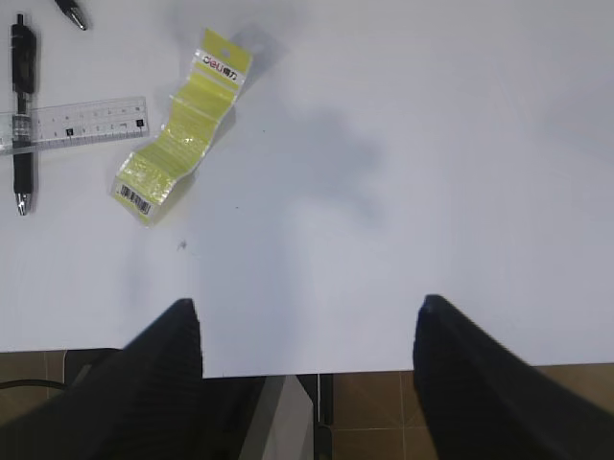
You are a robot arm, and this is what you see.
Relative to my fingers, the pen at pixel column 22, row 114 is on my left.
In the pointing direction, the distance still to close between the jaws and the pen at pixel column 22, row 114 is 24.9 centimeters.
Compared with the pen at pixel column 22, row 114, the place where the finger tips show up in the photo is lower.
